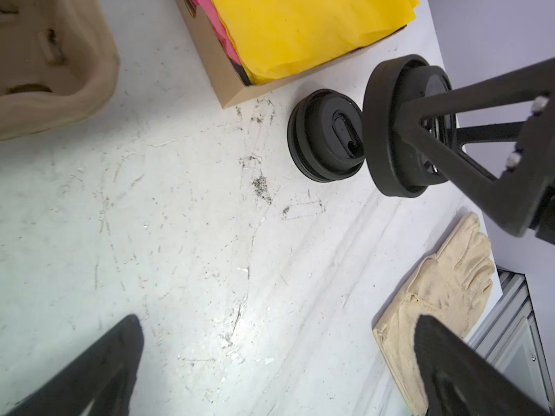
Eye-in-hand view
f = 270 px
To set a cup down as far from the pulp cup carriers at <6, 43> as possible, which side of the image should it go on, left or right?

Right

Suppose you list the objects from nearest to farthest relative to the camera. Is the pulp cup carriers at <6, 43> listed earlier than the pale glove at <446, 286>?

Yes

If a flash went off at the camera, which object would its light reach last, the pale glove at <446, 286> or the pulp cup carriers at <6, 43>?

The pale glove

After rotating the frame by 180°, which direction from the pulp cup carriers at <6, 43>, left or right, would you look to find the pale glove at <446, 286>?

Left

